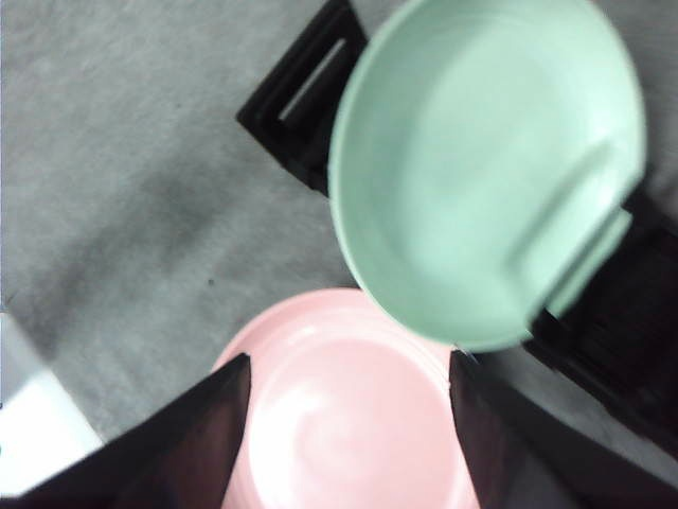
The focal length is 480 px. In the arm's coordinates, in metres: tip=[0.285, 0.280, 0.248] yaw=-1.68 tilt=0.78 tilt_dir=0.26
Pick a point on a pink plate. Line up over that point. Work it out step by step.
Pink plate: pixel (350, 428)
Where the gripper would land: (455, 405)
Offset right in the image ≈ -0.071 m
Offset up in the image ≈ -0.016 m
Image right, in the arm's axes = (cos(yaw), sin(yaw)) = (cos(-1.68), sin(-1.68)) = (-0.109, -0.994)
Image up, in the arm's axes = (-sin(yaw), cos(yaw)) = (0.994, -0.109)
Move = offset right × image right + offset up × image up = -0.071 × (-0.109, -0.994) + (-0.016) × (0.994, -0.109) = (-0.008, 0.072) m
New position = tip + move = (0.285, 0.280) + (-0.008, 0.072) = (0.277, 0.352) m
Length of the move = √((-0.008)² + 0.072²) = 0.072 m
Lined up to begin with (within 0.02 m)? 0.072 ≥ 0.02, so no
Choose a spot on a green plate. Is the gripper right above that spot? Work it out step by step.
Green plate: pixel (488, 148)
Where the gripper would land: (455, 405)
Offset right in the image ≈ 0.038 m
Offset up in the image ≈ 0.146 m
Image right, in the arm's axes = (cos(yaw), sin(yaw)) = (cos(-1.68), sin(-1.68)) = (-0.109, -0.994)
Image up, in the arm's axes = (-sin(yaw), cos(yaw)) = (0.994, -0.109)
Move = offset right × image right + offset up × image up = 0.038 × (-0.109, -0.994) + 0.146 × (0.994, -0.109) = (0.141, -0.054) m
New position = tip + move = (0.285, 0.280) + (0.141, -0.054) = (0.426, 0.226) m
Length of the move = √(0.141² + (-0.054)²) = 0.151 m
Lined up (within 0.02 m)? 0.151 ≥ 0.02, so no
